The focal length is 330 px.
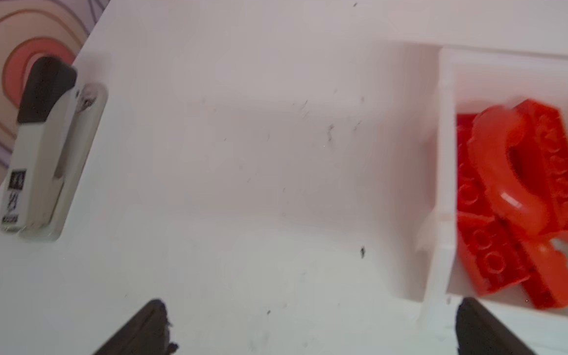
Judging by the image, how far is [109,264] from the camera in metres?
0.30

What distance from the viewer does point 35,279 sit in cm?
30.5

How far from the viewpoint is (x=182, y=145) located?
331mm

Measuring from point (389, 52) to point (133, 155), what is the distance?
27.8 cm

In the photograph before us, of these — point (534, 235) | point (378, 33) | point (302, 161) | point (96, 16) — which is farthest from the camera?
point (96, 16)

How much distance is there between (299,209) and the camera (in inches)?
11.41

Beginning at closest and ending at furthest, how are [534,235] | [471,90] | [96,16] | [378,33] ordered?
[534,235]
[471,90]
[378,33]
[96,16]

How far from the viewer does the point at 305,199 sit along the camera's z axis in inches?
11.50

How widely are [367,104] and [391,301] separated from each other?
0.543 feet

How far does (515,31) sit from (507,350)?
14.47 inches

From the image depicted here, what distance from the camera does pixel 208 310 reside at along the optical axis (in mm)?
274

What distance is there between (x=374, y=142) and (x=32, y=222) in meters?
0.29

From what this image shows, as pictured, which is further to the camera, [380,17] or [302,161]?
[380,17]

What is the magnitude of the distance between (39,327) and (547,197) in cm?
38.6

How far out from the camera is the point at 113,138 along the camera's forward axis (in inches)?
13.61

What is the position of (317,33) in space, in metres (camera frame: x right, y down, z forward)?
(0.039, -0.154, 0.358)

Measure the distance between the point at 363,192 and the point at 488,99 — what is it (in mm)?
127

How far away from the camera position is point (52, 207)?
31.3 cm

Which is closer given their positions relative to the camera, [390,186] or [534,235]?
[534,235]

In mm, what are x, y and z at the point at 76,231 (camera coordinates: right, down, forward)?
(-180, 42, 315)

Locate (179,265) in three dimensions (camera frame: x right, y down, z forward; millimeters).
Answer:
(-83, 65, 290)

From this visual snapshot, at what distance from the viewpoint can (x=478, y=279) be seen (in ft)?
0.76

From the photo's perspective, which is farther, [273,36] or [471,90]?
[273,36]
